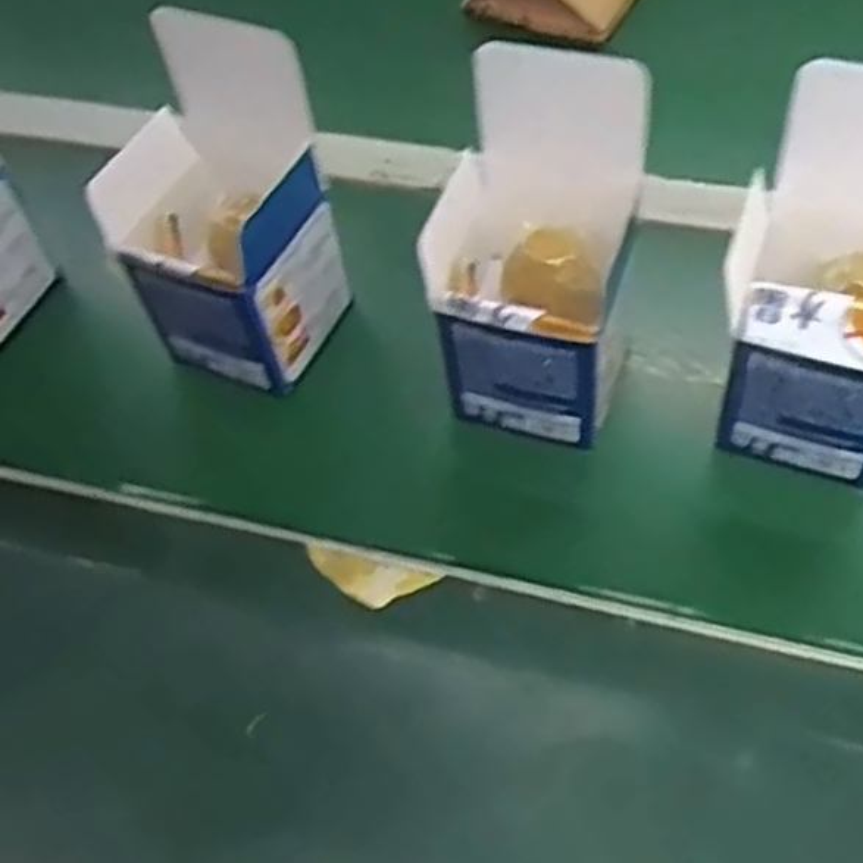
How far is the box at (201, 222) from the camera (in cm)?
53.6
